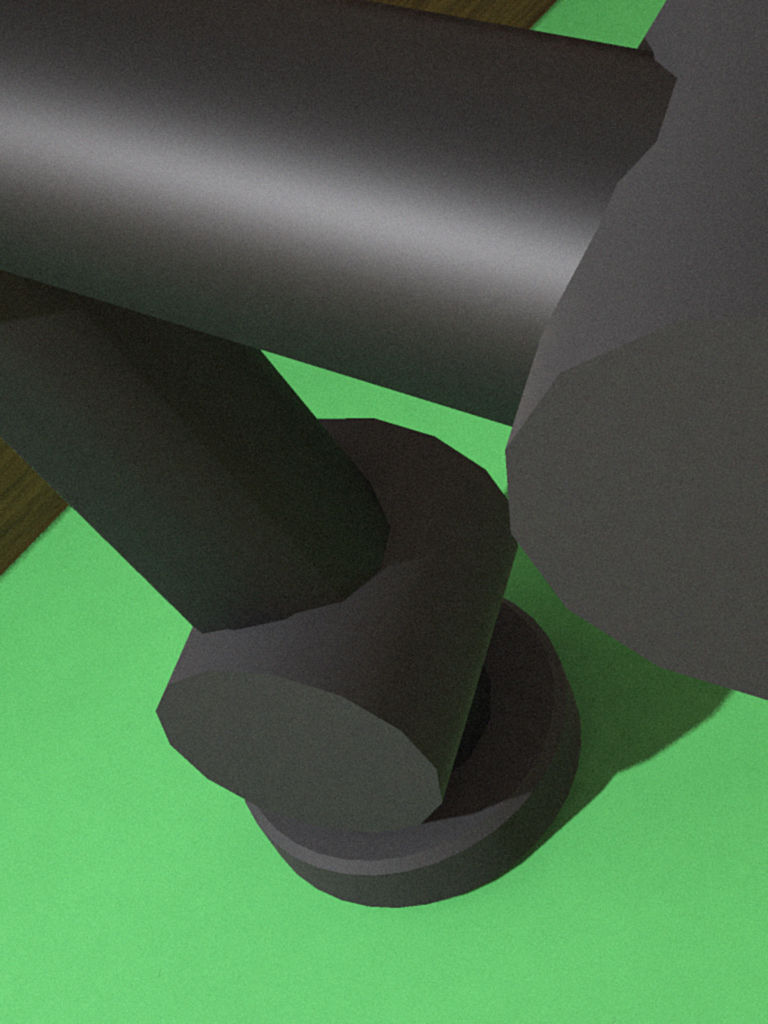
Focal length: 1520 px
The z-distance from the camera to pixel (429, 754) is 520 mm.
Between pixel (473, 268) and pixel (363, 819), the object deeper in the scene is pixel (363, 819).
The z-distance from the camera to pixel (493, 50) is 305 mm.
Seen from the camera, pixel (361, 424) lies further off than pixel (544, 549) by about 280 mm.
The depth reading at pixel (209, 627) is 529 mm.
